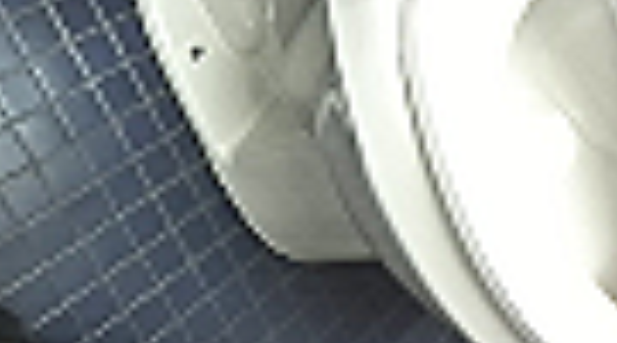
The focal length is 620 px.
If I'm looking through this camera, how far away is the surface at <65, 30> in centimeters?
about 70.9 cm
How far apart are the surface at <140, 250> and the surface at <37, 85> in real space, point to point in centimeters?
about 23.7 cm
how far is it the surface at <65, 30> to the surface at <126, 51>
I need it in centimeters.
about 7.9 cm
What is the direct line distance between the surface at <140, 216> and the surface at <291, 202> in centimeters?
about 19.3 cm
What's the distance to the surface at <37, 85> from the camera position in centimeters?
about 68.8 cm
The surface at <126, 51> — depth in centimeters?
about 75.3 cm
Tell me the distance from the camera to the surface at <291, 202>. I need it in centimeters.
about 73.5 cm
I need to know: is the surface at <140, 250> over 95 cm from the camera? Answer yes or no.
no
